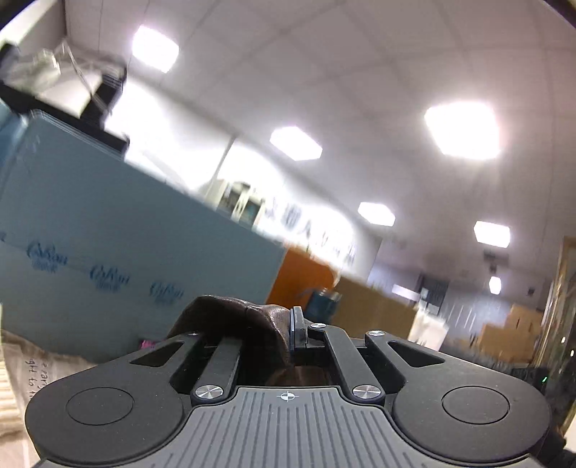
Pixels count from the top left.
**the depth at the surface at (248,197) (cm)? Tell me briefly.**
Relative to the camera, the surface at (248,197) sits at a depth of 416.0 centimeters.

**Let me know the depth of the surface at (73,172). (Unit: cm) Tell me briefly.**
The z-distance from the camera to the surface at (73,172) is 23.7 centimeters.

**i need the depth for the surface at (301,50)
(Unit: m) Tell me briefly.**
Measured from the camera, the surface at (301,50) is 1.882 meters away.

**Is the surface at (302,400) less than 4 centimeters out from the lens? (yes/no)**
No.

